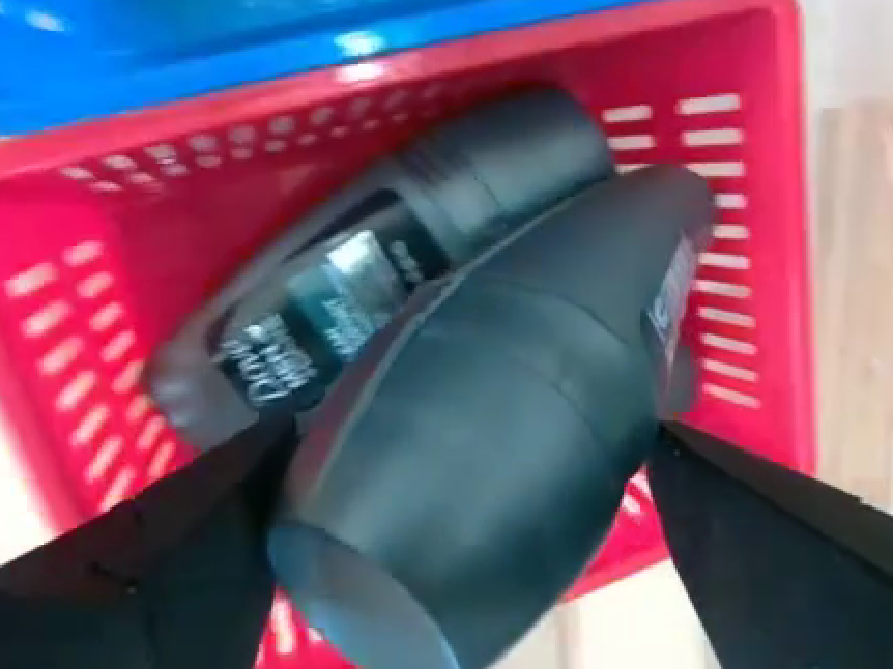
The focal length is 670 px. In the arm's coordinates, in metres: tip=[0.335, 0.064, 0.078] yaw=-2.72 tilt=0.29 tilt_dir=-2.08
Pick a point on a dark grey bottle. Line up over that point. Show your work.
Dark grey bottle: at (471, 464)
Going straight down, the gripper lands at: (475, 445)
Error right in the image ≈ -0.009 m
Error up in the image ≈ 0.009 m (measured parallel to the ground, though from here the point appears below the landing spot)
Image right, in the arm's axes = (cos(yaw), sin(yaw)) = (cos(-2.72), sin(-2.72)) = (-0.912, -0.409)
Image up, in the arm's axes = (-sin(yaw), cos(yaw)) = (0.409, -0.912)
Move = error right × image right + error up × image up = -0.009 × (-0.912, -0.409) + 0.009 × (0.409, -0.912) = (0.012, -0.005) m
New position = tip + move = (0.335, 0.064) + (0.012, -0.005) = (0.347, 0.059) m
Length of the move = √(0.012² + (-0.005)²) = 0.013 m
Already lined up (within 0.02 m)? 0.013 < 0.02, so yes
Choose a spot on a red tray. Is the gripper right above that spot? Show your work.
Red tray: at (36, 342)
Going straight down, the gripper lands at: (475, 445)
Error right in the image ≈ -0.072 m
Error up in the image ≈ 0.016 m
Image right, in the arm's axes = (cos(yaw), sin(yaw)) = (cos(-2.72), sin(-2.72)) = (-0.912, -0.409)
Image up, in the arm's axes = (-sin(yaw), cos(yaw)) = (0.409, -0.912)
Move = error right × image right + error up × image up = -0.072 × (-0.912, -0.409) + 0.016 × (0.409, -0.912) = (0.072, 0.015) m
New position = tip + move = (0.335, 0.064) + (0.072, 0.015) = (0.407, 0.079) m
Length of the move = √(0.072² + 0.015²) = 0.074 m
Lined up (within 0.02 m)? 0.074 ≥ 0.02, so no
